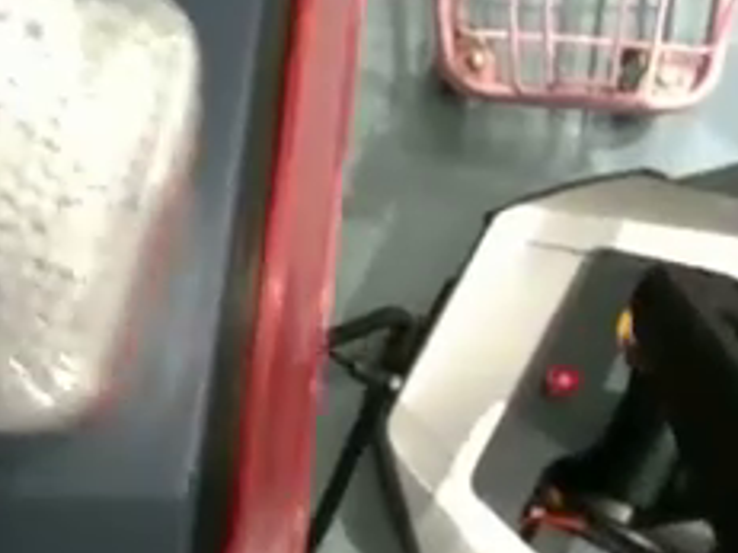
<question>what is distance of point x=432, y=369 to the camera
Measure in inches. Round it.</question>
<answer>It's about 41 inches away.</answer>
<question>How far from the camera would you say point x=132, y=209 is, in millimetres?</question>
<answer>Maybe 184 millimetres.</answer>
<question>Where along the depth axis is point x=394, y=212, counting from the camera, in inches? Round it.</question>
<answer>Somewhere near 51 inches.</answer>
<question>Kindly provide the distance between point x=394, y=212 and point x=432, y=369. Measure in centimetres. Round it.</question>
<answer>Roughly 31 centimetres in a straight line.</answer>
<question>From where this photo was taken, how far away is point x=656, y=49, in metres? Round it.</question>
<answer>Point x=656, y=49 sits about 1.29 metres away.</answer>
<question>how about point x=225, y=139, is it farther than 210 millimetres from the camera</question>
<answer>yes</answer>
